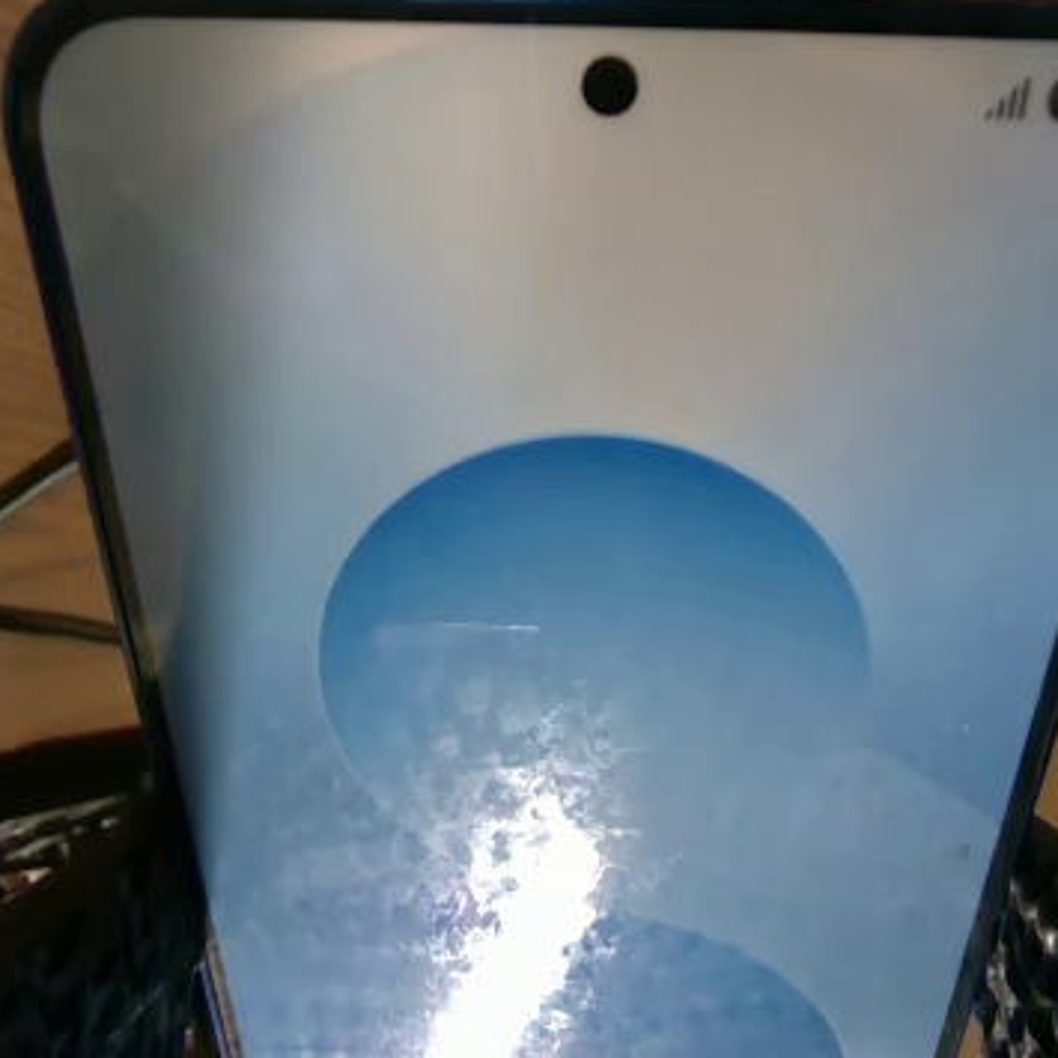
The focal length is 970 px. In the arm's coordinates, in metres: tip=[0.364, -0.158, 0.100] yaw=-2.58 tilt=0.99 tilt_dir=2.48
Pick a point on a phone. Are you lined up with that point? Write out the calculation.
Phone: pixel (618, 311)
Where the gripper would land if it went straight down: (585, 865)
Gap right in the image ≈ 0.020 m
Gap up in the image ≈ 0.041 m
Image right, in the arm's axes = (cos(yaw), sin(yaw)) = (cos(-2.58), sin(-2.58)) = (-0.846, -0.533)
Image up, in the arm's axes = (-sin(yaw), cos(yaw)) = (0.533, -0.846)
Move = gap right * image right + gap up * image up = 0.020 * (-0.846, -0.533) + 0.041 * (0.533, -0.846) = (0.005, -0.045) m
Goal = tip + move = (0.364, -0.158) + (0.005, -0.045) = (0.369, -0.203) m
Distance to move = sqrt(0.005^2 + (-0.045)^2) = 0.045 m
Lined up (within 0.02 m)? 0.045 >= 0.02, so no
